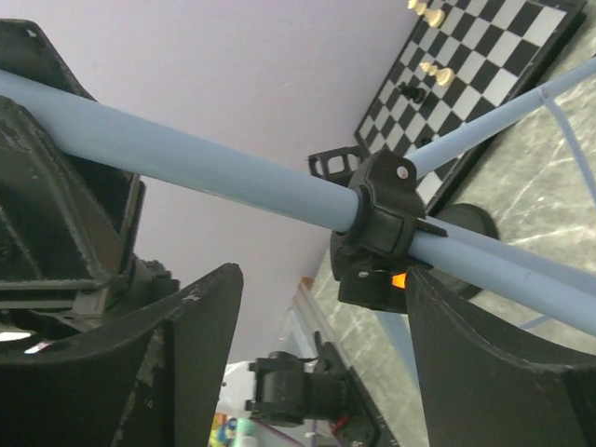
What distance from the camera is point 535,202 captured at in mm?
375

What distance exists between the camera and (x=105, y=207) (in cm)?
17.7

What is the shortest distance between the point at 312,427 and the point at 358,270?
575 millimetres

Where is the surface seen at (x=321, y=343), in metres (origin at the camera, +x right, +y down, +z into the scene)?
(0.042, 0.206, 0.695)

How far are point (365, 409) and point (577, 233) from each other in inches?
13.71

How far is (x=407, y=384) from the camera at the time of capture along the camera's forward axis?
48.0 centimetres

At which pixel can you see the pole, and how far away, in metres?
(214, 168), 0.142 metres

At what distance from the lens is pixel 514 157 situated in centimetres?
41.5

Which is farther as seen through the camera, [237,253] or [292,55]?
[237,253]

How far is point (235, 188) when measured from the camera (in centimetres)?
14.6

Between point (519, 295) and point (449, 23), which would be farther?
point (449, 23)

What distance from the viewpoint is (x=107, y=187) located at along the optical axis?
0.592 feet

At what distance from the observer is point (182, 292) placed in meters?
0.114

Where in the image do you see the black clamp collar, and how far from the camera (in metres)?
(383,233), 0.149 metres

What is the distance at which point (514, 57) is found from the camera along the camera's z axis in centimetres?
42.3

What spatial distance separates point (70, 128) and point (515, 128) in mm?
433

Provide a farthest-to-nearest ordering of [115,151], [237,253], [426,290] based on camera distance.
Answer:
[237,253], [115,151], [426,290]

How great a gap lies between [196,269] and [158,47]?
1.255ft

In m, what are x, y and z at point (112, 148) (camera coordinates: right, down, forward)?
(-0.058, -0.024, 0.132)
